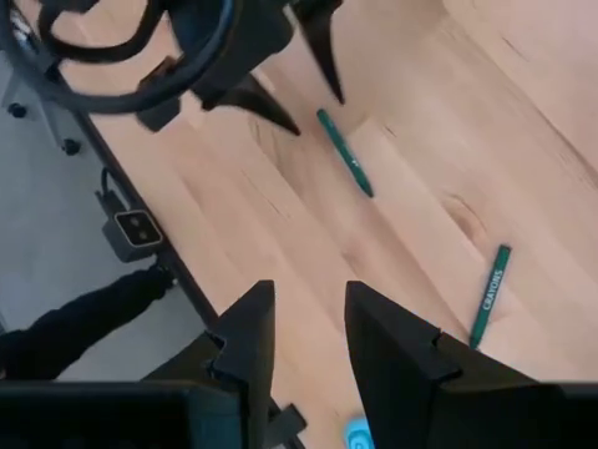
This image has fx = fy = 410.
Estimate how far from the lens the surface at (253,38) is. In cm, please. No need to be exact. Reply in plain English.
It's 19 cm away.
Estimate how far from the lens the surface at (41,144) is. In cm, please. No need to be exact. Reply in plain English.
It's 166 cm away.
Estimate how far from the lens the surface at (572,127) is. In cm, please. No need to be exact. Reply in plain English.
It's 29 cm away.
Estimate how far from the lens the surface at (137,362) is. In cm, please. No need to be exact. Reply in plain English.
It's 147 cm away.
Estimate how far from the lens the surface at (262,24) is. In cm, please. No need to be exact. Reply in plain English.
It's 19 cm away.
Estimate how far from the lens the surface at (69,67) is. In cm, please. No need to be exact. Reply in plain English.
It's 47 cm away.
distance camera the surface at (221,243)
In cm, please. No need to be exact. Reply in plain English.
It's roughly 41 cm from the lens.
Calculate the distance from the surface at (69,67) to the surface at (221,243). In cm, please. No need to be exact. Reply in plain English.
Straight line: 29 cm.
